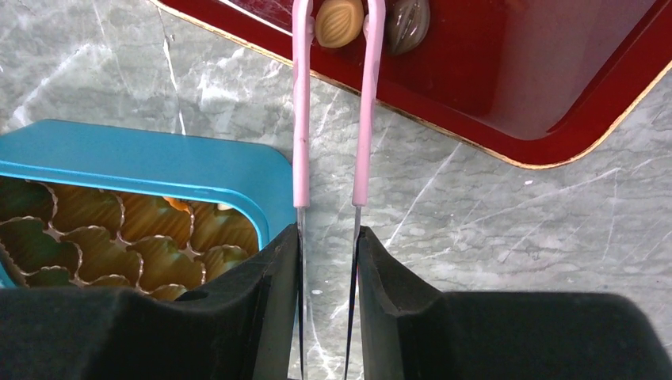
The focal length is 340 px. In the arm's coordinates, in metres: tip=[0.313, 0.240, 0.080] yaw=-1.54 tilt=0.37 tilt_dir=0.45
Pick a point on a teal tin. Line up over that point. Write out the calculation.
Teal tin: at (234, 173)
Going straight down, the gripper lands at: (351, 161)
Gap right in the image ≈ -0.057 m
Gap up in the image ≈ 0.007 m (measured parallel to the ground, though from here the point appears below the landing spot)
Image right, in the arm's axes = (cos(yaw), sin(yaw)) = (cos(-1.54), sin(-1.54)) = (0.031, -1.000)
Image up, in the arm's axes = (-sin(yaw), cos(yaw)) = (1.000, 0.031)
Move = gap right × image right + gap up × image up = -0.057 × (0.031, -1.000) + 0.007 × (1.000, 0.031) = (0.005, 0.057) m
Goal = tip + move = (0.313, 0.240) + (0.005, 0.057) = (0.318, 0.297) m
Distance to move = √(0.005² + 0.057²) = 0.057 m
Lined up to begin with (within 0.02 m)? 0.057 ≥ 0.02, so no
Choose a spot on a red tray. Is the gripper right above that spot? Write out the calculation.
Red tray: at (528, 73)
Going straight down, the gripper lands at: (351, 161)
Gap right in the image ≈ 0.088 m
Gap up in the image ≈ 0.055 m
Image right, in the arm's axes = (cos(yaw), sin(yaw)) = (cos(-1.54), sin(-1.54)) = (0.031, -1.000)
Image up, in the arm's axes = (-sin(yaw), cos(yaw)) = (1.000, 0.031)
Move = gap right × image right + gap up × image up = 0.088 × (0.031, -1.000) + 0.055 × (1.000, 0.031) = (0.058, -0.086) m
Goal = tip + move = (0.313, 0.240) + (0.058, -0.086) = (0.371, 0.154) m
Distance to move = √(0.058² + (-0.086)²) = 0.104 m
Lined up (within 0.02 m)? 0.104 ≥ 0.02, so no
